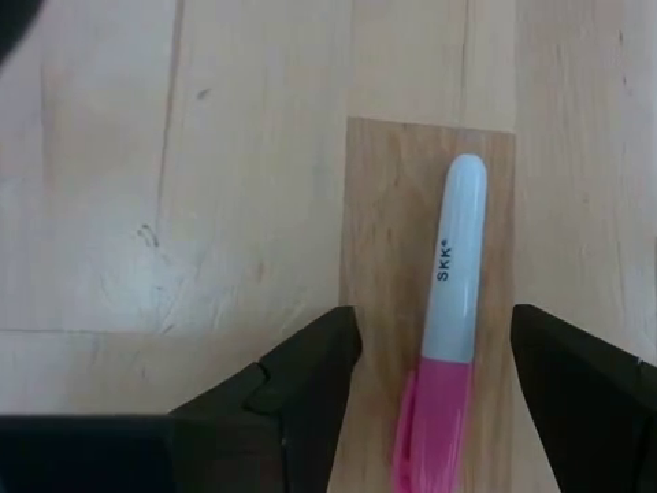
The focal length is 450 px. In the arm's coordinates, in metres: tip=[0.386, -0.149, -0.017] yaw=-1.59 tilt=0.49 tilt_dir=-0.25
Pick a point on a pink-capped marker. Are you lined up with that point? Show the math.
Pink-capped marker: pixel (433, 418)
Spot straight below the gripper: (435, 327)
Error right in the picture: about -0.003 m
Error up in the picture: about -0.018 m
Picture right, in the arm's axes = (cos(yaw), sin(yaw)) = (cos(-1.59), sin(-1.59)) = (-0.019, -1.000)
Picture up, in the arm's axes = (-sin(yaw), cos(yaw)) = (1.000, -0.019)
Move = error right * picture right + error up * picture up = -0.003 * (-0.019, -1.000) + (-0.018) * (1.000, -0.019) = (-0.018, 0.003) m
New position = tip + move = (0.386, -0.149) + (-0.018, 0.003) = (0.368, -0.146) m
Length of the move = sqrt((-0.018)^2 + 0.003^2) = 0.018 m
Lined up (within 0.02 m)? 0.018 < 0.02, so yes
